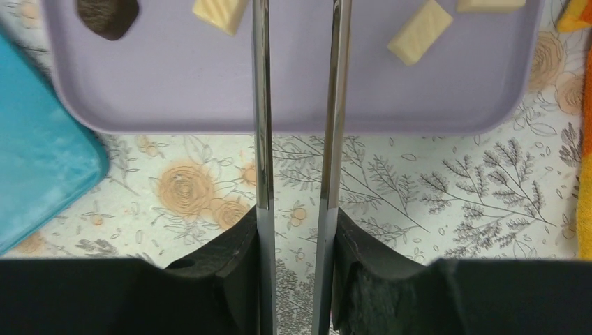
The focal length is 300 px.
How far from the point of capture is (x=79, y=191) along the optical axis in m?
0.225

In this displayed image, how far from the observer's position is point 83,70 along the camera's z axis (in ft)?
0.661

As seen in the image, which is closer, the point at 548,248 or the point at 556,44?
the point at 556,44

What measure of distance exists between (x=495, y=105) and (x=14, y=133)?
33.9cm

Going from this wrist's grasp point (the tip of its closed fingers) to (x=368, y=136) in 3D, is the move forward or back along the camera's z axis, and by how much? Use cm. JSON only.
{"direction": "forward", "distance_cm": 6.9}

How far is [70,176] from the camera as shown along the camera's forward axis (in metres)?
0.222

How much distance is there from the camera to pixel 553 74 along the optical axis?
0.207 metres

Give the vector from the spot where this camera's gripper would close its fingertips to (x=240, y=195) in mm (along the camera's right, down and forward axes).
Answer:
(-44, 0, 81)

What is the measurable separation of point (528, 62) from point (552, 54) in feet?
0.097

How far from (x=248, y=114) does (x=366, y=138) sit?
86 mm

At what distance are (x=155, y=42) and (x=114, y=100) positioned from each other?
0.050 meters

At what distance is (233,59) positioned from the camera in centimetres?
20.0

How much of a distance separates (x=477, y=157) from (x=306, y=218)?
0.446 feet

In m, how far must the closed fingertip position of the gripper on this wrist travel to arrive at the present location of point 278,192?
0.082

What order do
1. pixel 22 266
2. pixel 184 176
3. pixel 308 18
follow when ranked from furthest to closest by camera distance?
pixel 184 176
pixel 308 18
pixel 22 266

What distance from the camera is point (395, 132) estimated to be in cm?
20.5

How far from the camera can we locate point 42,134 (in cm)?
21.3

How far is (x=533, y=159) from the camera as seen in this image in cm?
22.3

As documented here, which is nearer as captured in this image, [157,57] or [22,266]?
[22,266]

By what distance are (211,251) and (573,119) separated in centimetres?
26.5

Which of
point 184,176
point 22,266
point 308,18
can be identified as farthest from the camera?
point 184,176

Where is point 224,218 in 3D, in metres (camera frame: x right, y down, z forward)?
(-0.058, 0.037, 0.236)

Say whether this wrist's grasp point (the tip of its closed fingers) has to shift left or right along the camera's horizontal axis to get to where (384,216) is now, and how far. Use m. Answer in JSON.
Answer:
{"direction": "right", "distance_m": 0.068}

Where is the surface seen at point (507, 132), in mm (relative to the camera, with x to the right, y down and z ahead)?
(152, -28, 218)

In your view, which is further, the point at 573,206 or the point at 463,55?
the point at 573,206

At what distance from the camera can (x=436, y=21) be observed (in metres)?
0.181

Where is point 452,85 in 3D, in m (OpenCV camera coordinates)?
(0.105, -0.058, 0.205)
